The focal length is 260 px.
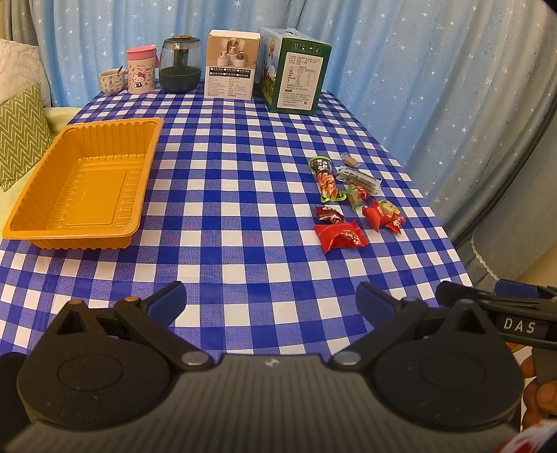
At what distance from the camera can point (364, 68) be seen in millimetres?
820

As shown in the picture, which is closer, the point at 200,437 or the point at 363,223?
the point at 200,437

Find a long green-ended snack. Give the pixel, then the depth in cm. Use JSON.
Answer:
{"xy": [325, 179], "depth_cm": 44.6}

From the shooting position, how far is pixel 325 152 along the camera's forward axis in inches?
21.55

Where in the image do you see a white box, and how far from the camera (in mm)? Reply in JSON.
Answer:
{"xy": [231, 64], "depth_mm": 595}

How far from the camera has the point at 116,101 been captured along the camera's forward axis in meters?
0.588

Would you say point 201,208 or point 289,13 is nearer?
point 201,208

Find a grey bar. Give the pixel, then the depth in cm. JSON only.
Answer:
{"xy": [358, 177], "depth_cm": 46.7}

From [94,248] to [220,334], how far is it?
199mm

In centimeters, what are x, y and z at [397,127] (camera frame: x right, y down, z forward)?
(54.3, -40.3, 98.2)

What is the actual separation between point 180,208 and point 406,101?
3.196 feet

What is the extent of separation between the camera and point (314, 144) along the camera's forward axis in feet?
1.838

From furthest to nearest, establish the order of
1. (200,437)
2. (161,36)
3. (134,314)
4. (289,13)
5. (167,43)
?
(161,36) > (289,13) > (167,43) > (134,314) > (200,437)

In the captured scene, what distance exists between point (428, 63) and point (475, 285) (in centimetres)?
110.9

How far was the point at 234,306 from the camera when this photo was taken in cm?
28.9

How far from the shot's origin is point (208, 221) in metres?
0.368

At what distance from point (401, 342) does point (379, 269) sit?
31.6cm

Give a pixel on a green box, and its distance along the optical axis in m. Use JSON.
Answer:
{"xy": [296, 71], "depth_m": 0.560}

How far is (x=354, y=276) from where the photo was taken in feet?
1.128

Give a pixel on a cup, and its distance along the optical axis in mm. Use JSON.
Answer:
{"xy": [111, 80], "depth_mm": 587}

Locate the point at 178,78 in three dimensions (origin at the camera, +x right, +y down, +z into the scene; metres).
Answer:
(-0.264, -0.400, 0.622)

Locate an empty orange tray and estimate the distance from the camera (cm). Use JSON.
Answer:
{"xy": [83, 184], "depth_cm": 36.7}

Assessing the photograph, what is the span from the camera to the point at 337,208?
0.434 m
